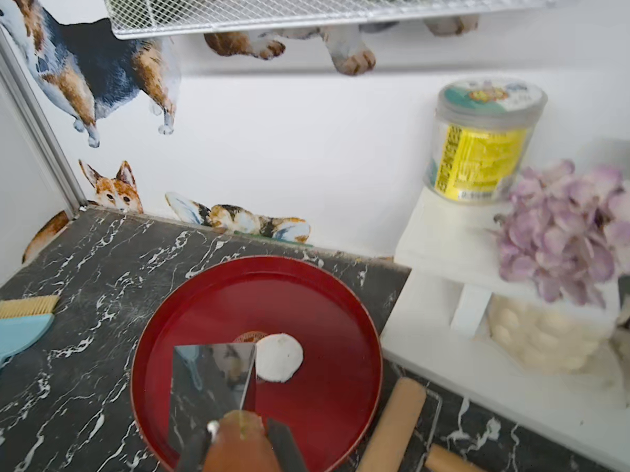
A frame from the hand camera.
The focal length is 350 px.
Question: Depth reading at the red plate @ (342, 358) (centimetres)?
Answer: 43.8 cm

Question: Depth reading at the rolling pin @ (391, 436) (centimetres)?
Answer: 35.2 cm

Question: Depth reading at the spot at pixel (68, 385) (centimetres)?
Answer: 40.1 cm

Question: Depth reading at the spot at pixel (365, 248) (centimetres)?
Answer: 59.3 cm

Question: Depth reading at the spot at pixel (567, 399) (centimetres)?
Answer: 40.3 cm

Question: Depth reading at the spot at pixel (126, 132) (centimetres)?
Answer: 58.3 cm

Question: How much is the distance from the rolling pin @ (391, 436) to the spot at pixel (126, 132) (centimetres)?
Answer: 58.7 cm

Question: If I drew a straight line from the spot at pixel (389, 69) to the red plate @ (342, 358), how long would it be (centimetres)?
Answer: 32.1 cm

